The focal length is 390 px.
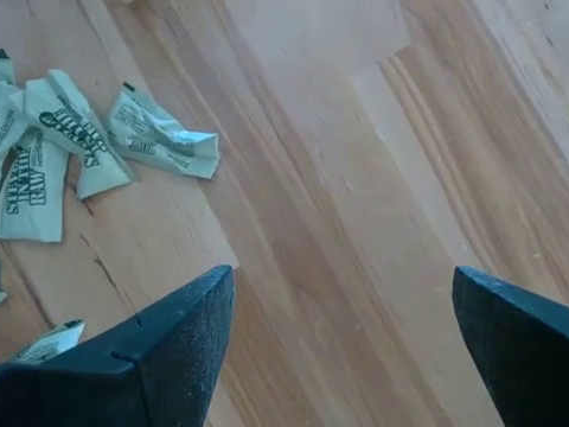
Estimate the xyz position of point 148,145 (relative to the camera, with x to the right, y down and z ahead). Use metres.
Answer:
(-0.063, -0.032, 0.184)

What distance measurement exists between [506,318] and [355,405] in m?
0.115

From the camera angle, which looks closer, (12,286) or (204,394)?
(204,394)

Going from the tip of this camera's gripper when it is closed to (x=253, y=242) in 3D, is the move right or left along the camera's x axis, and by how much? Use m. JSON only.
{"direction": "left", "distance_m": 0.033}

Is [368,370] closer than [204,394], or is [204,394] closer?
[204,394]

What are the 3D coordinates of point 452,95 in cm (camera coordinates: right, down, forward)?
(8.3, -5.9, 18.5)

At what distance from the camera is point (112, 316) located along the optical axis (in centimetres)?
18.2

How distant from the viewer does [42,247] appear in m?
0.187

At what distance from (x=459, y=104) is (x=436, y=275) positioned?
0.278 feet

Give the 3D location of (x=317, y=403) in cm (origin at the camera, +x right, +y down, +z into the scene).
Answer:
(1.5, 8.6, 17.3)

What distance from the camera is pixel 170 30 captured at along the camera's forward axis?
0.196 m

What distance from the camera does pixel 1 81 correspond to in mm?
190

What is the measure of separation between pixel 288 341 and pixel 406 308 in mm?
56

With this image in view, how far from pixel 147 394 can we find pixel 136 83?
16.8 cm

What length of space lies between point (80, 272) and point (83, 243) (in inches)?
0.52

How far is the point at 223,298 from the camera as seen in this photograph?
0.098 m

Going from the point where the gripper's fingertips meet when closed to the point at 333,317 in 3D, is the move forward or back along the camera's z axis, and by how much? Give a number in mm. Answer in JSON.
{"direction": "forward", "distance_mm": 69}

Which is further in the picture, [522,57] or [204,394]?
[522,57]

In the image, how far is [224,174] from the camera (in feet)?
0.613

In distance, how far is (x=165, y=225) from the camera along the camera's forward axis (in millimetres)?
186

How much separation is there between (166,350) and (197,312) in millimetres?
13

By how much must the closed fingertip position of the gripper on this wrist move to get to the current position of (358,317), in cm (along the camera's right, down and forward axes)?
(1.6, 2.9, 6.8)

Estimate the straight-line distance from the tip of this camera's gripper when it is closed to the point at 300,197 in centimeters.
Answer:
8.1

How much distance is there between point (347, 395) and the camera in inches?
6.79

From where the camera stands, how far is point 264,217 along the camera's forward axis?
18.4cm
